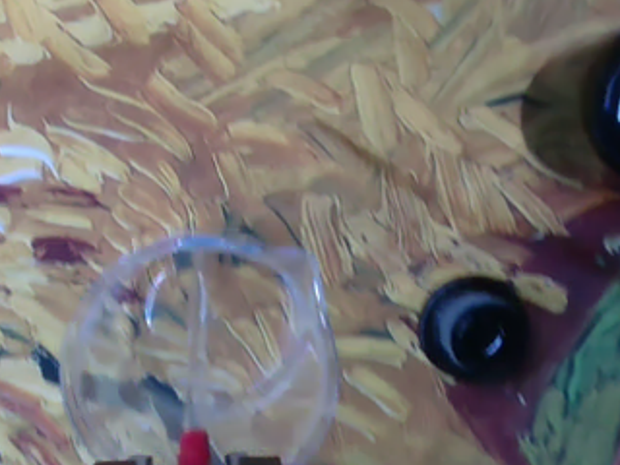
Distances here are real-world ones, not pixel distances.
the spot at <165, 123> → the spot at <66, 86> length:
4.5 cm.
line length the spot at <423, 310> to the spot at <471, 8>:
12.7 cm.
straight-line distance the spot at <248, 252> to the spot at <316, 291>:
3.3 cm.
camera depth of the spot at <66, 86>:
36.1 cm.
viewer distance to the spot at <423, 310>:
37.7 cm.
